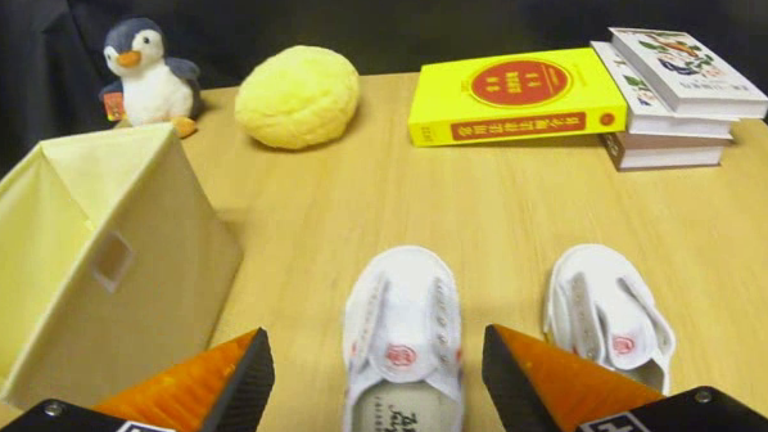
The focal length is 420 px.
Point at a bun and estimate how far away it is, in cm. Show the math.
Pixel: (297, 95)
Endpoints: (235, 98), (360, 98)
Size in the image = 360 - 235 = 125 px
True size ≈ 16.3 cm
Depth = focal length * true size / size in the image = 420 * 16.3 / 125 = 54.8 cm
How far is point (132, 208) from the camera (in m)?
0.249
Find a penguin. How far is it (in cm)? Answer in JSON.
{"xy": [149, 73], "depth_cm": 58.2}
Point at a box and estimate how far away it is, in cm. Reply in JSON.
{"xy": [82, 270], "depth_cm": 19.6}
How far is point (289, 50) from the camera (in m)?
0.565
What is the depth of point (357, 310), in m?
0.274
